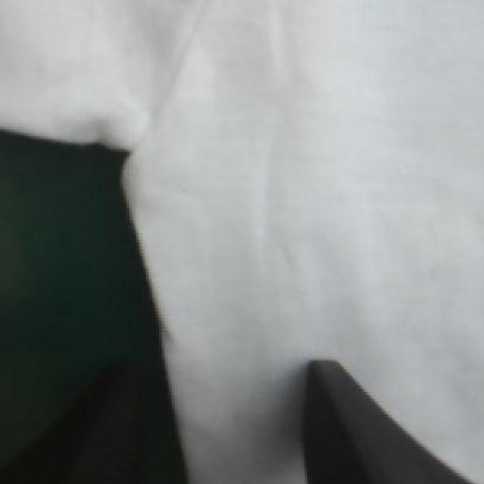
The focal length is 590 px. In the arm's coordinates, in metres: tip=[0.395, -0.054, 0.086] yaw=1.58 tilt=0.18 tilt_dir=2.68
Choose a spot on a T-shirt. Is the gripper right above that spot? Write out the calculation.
T-shirt: pixel (366, 172)
Going straight down, the gripper lands at: (229, 401)
Gap right in the picture ≈ 0.028 m
Gap up in the picture ≈ 0.046 m
Picture right, in the arm's axes = (cos(yaw), sin(yaw)) = (cos(1.58), sin(1.58)) = (-0.009, 1.000)
Picture up, in the arm's axes = (-sin(yaw), cos(yaw)) = (-1.000, -0.009)
Move = gap right × picture right + gap up × picture up = 0.028 × (-0.009, 1.000) + 0.046 × (-1.000, -0.009) = (-0.046, 0.028) m
Target = tip + move = (0.395, -0.054) + (-0.046, 0.028) = (0.349, -0.026) m
Length of the move = √((-0.046)² + 0.028²) = 0.054 m
Lined up (within 0.02 m)? 0.054 ≥ 0.02, so no
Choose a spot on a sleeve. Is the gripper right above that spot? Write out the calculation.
Sleeve: pixel (57, 65)
Going straight down, the gripper lands at: (229, 401)
Gap right in the picture ≈ -0.028 m
Gap up in the picture ≈ 0.066 m
Picture right, in the arm's axes = (cos(yaw), sin(yaw)) = (cos(1.58), sin(1.58)) = (-0.009, 1.000)
Picture up, in the arm's axes = (-sin(yaw), cos(yaw)) = (-1.000, -0.009)
Move = gap right × picture right + gap up × picture up = -0.028 × (-0.009, 1.000) + 0.066 × (-1.000, -0.009) = (-0.066, -0.029) m
Target = tip + move = (0.395, -0.054) + (-0.066, -0.029) = (0.329, -0.083) m
Length of the move = √((-0.066)² + (-0.029)²) = 0.072 m
Lined up (within 0.02 m)? 0.072 ≥ 0.02, so no
